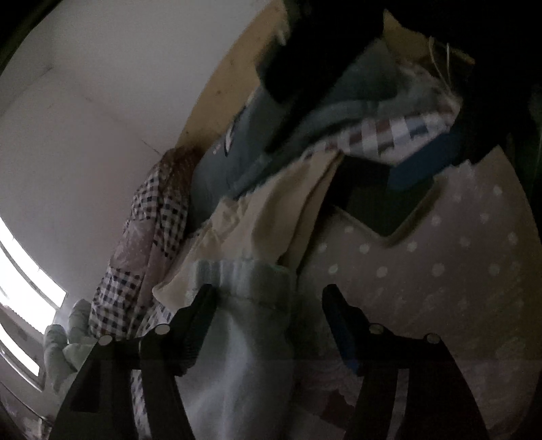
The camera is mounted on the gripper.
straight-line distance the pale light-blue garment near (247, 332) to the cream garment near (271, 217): 12.3 centimetres
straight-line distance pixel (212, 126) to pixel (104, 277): 86.3 centimetres
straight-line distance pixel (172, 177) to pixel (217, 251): 67.9 centimetres
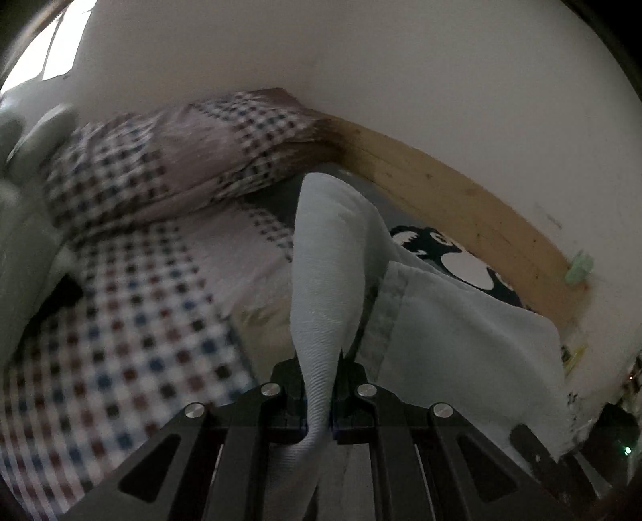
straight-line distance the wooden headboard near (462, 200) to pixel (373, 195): 29.6 centimetres
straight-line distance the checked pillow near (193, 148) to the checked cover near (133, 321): 45.1 centimetres
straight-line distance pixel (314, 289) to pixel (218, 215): 68.0 centimetres
